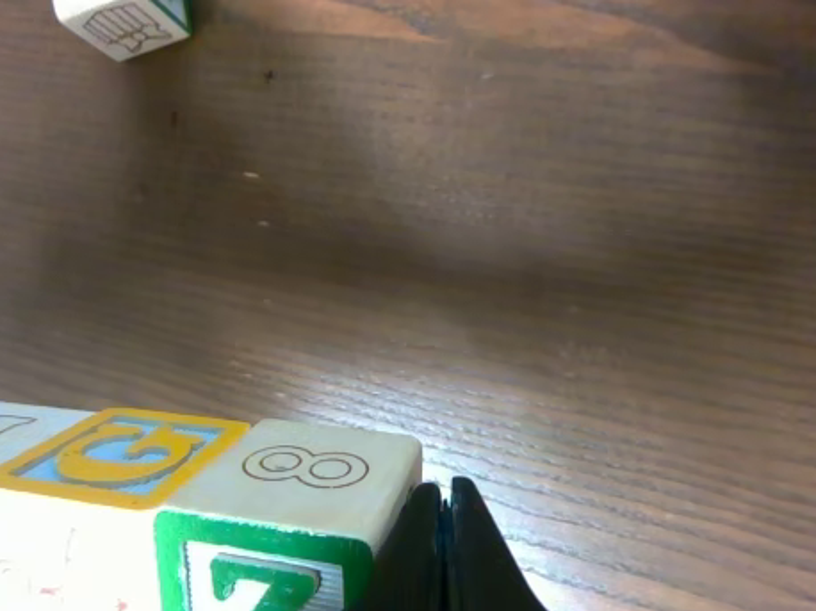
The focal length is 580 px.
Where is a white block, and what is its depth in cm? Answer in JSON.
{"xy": [127, 27], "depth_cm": 19.2}
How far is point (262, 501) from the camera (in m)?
0.080
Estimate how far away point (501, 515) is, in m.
0.176
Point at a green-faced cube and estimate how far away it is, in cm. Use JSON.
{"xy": [269, 528], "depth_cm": 7.5}
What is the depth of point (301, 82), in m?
0.197
